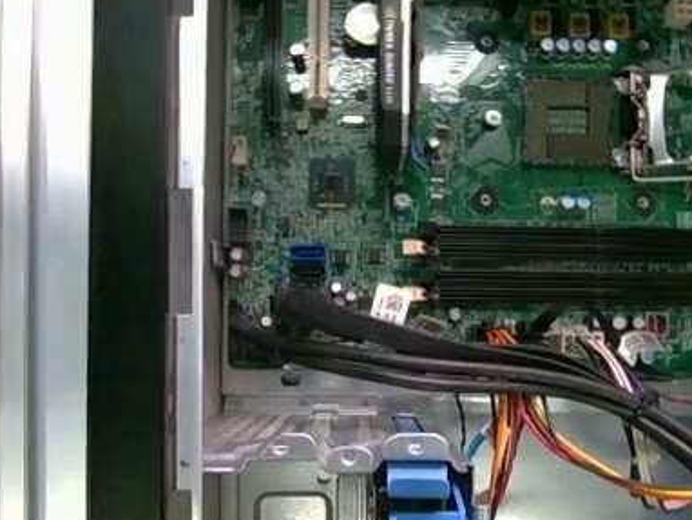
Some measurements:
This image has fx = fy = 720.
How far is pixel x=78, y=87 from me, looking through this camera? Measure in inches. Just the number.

14.3

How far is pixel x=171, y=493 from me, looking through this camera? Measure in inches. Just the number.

7.0

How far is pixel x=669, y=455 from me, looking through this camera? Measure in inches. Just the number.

11.4

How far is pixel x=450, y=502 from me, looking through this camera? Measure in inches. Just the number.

7.6

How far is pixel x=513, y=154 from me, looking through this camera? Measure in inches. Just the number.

13.4

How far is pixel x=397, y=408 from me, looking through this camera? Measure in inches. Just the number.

13.3

